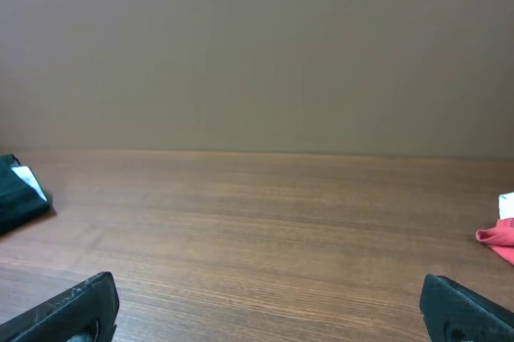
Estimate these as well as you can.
Along where the gripper points, the separation between its tips and the pink-red cloth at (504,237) is 221 mm.
The side of the gripper that the pink-red cloth is on is the right.
